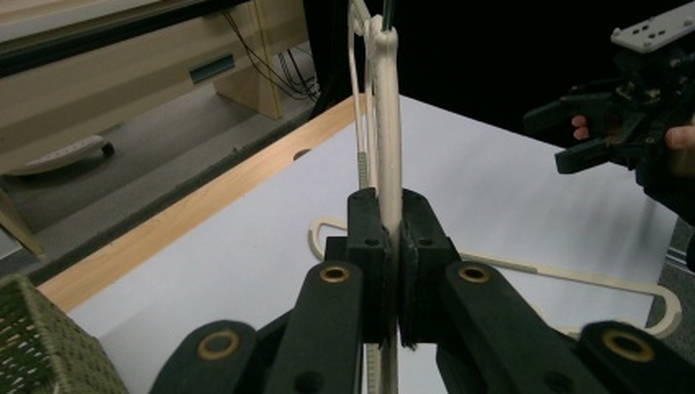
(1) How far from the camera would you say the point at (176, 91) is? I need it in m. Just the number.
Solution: 1.43
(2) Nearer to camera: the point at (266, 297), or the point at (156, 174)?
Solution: point at (266, 297)
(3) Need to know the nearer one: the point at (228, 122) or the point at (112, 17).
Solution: point at (112, 17)
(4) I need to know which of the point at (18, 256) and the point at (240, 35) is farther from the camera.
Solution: point at (240, 35)
